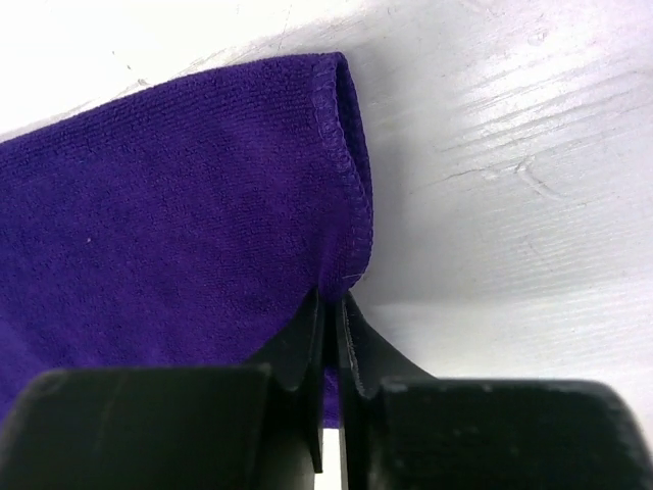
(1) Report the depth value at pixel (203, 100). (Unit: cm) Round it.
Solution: Depth: 11 cm.
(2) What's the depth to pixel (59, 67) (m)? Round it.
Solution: Close to 0.12 m.
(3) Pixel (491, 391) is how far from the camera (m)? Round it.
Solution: It's 0.03 m away.
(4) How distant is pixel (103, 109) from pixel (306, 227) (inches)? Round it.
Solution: They're about 3 in apart.
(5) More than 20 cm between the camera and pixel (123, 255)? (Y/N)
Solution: N
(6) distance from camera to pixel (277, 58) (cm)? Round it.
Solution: The camera is 11 cm from pixel (277, 58).
